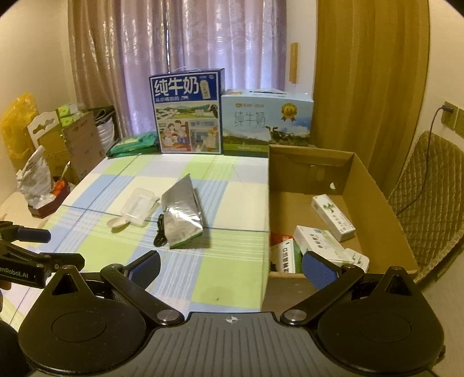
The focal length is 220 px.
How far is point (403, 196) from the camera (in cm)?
68.0
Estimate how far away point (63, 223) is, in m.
0.47
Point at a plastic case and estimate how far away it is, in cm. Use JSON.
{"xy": [139, 206], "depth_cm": 50.4}
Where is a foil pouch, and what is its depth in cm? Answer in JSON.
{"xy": [183, 215], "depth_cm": 43.1}
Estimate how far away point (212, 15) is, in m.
1.10
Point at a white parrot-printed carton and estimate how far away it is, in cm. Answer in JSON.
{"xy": [333, 217], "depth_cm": 43.3}
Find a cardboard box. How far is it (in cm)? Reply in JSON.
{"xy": [374, 203], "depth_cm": 35.4}
